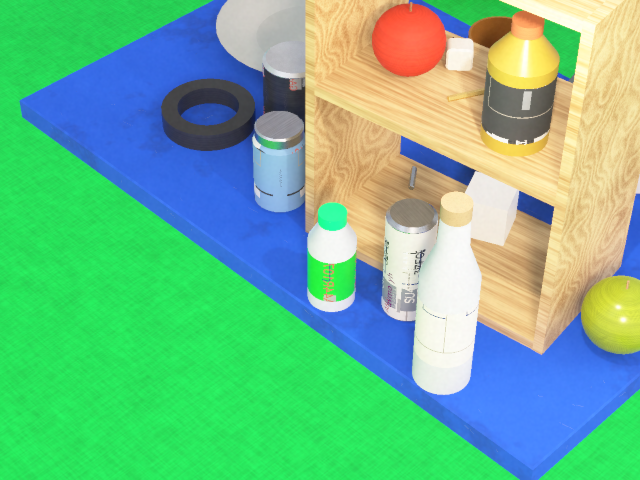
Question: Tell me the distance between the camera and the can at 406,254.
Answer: ~1.45 metres.

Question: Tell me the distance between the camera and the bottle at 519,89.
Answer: ~1.34 metres.

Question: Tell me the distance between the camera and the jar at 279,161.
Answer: ~1.59 metres.

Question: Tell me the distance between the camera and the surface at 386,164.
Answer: ~1.69 metres.

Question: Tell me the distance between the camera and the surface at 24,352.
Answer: ~2.73 metres.

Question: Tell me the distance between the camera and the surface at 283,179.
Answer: ~1.60 metres.

